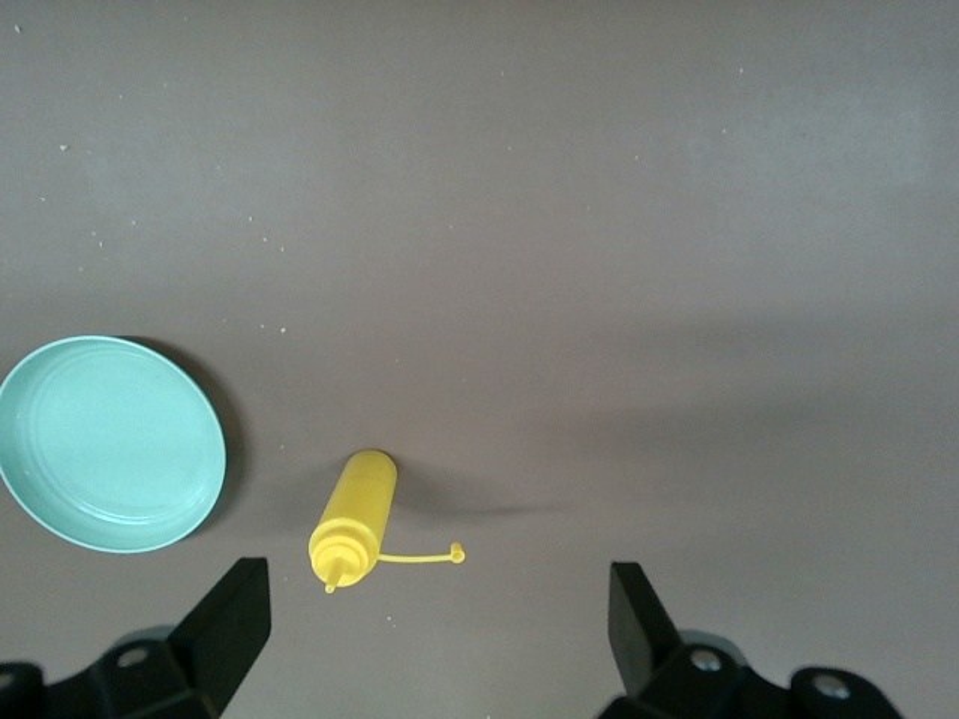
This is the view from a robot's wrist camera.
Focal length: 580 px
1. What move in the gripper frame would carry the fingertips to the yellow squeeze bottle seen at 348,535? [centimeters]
7.8 cm left, 8.2 cm down and 21.7 cm forward
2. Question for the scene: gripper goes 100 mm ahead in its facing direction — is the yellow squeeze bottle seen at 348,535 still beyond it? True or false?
true
